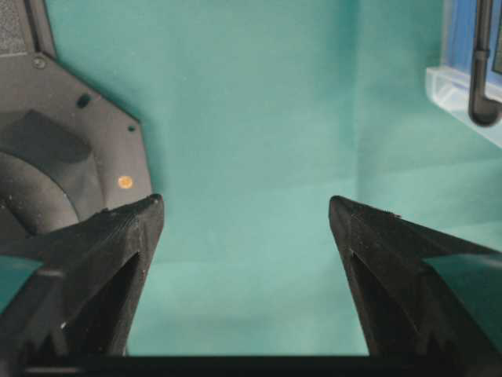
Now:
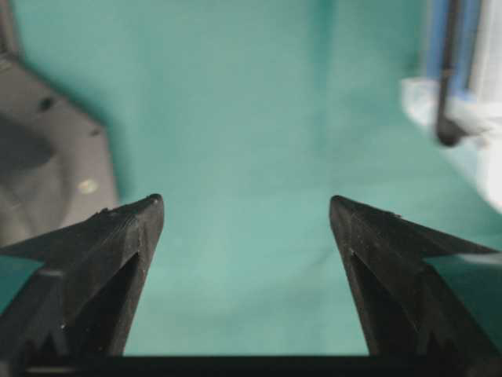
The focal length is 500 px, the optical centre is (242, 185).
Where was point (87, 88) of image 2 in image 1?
[121, 86]
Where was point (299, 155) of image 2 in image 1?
[326, 146]
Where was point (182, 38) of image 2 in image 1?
[214, 34]
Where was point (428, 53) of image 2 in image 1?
[448, 42]
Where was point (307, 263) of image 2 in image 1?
[334, 254]
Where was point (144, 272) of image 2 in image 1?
on the gripper
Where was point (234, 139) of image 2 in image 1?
[264, 132]
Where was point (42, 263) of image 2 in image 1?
on the gripper
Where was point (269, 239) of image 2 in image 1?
[297, 231]
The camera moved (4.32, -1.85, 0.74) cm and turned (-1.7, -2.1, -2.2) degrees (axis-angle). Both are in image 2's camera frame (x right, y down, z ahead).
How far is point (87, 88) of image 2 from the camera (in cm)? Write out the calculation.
Match in image 1: (121, 86)
Lens distortion: small
With the camera's turn undone = (121, 86) rotated by (1.7, 2.1, 2.2) degrees = (144, 67)
Parallax in x = 144 - 87 = 57 px
Pixels from centre = 144 - 242 = -98 px
Depth = (focal length * move right - pixels from centre * move ahead) / parallax = (500 * 4.32 - (-98) * 0.74) / 57 = (2160 - (-72.52)) / 57 = 2232.52 / 57 = 39.2 cm
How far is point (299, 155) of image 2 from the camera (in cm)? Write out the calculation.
Match in image 1: (326, 146)
Lens distortion: small
With the camera's turn undone = (326, 146) rotated by (1.7, 2.1, 2.2) degrees = (347, 134)
Parallax in x = 347 - 299 = 48 px
Pixels from centre = 347 - 242 = 105 px
Depth = (focal length * move right - pixels from centre * move ahead) / parallax = (500 * 4.32 - 105 * 0.74) / 48 = (2160 - 77.7) / 48 = 2082.3 / 48 = 43.4 cm
